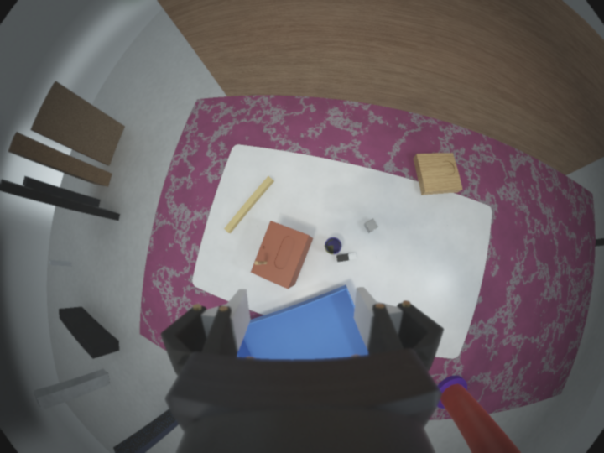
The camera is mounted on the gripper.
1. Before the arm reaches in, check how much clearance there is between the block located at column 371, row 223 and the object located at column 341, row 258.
1.9 inches
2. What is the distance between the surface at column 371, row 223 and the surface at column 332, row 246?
3.5 inches
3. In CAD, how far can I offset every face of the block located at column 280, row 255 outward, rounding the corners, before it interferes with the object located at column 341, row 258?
2.2 inches
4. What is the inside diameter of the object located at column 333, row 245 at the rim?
1.2 inches
